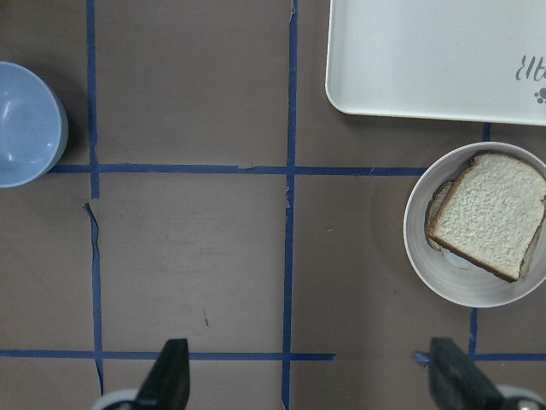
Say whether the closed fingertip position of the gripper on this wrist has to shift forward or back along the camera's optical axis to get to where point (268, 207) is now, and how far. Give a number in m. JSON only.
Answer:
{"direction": "forward", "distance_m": 0.336}

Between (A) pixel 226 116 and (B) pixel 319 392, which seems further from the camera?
(B) pixel 319 392

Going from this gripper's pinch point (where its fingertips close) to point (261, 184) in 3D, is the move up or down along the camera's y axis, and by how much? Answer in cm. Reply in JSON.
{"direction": "up", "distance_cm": 8.4}

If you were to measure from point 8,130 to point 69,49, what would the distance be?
0.407ft

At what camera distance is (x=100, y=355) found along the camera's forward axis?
514 millimetres

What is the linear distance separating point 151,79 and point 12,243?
0.892ft

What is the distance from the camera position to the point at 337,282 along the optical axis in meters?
0.506

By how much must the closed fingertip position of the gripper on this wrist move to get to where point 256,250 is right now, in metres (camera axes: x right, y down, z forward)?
(-0.038, 0.001, 0.341)

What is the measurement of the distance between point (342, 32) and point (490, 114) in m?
0.208

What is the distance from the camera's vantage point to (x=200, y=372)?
1.695ft

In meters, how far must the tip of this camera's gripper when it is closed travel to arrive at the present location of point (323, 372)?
0.396

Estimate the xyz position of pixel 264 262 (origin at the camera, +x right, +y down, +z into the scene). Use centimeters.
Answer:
(-1.6, 7.4, 50.3)

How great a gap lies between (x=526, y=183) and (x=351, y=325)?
27.4cm

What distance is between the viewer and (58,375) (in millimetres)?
516

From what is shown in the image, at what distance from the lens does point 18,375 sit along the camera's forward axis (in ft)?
1.692

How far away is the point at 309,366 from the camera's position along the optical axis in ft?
1.695

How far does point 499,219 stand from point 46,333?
1.903 ft

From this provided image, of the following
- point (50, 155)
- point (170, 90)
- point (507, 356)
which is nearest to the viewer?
point (50, 155)

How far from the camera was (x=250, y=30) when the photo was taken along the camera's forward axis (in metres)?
0.476

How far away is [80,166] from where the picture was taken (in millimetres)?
490

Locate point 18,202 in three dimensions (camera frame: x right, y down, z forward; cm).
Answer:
(-32.5, -0.3, 49.4)

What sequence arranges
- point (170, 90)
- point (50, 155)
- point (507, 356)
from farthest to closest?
point (507, 356) > point (170, 90) > point (50, 155)

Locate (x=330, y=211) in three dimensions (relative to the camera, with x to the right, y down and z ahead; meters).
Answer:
(0.068, 0.009, 0.498)

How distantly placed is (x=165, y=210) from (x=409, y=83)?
340mm

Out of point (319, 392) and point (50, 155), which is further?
point (319, 392)

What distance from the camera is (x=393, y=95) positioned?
0.483 meters
